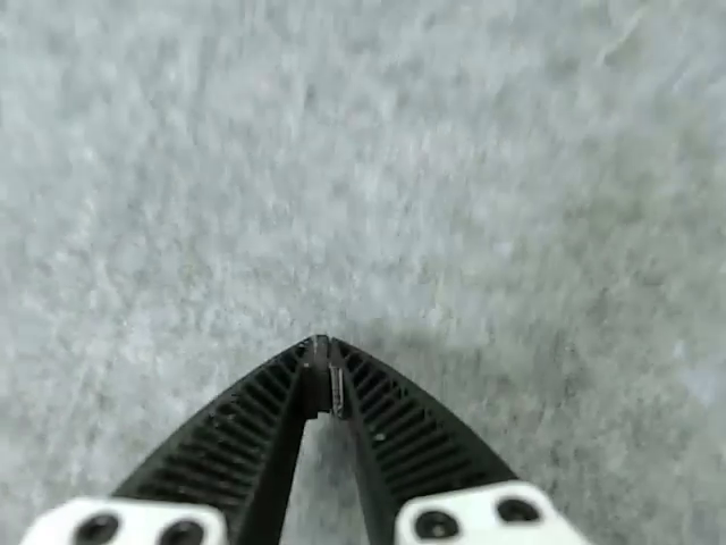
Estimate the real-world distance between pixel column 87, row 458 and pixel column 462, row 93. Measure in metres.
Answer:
0.144 meters
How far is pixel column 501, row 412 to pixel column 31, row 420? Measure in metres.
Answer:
0.124 meters
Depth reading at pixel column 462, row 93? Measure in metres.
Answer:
0.153 meters
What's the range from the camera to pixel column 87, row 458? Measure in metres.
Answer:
0.134 meters
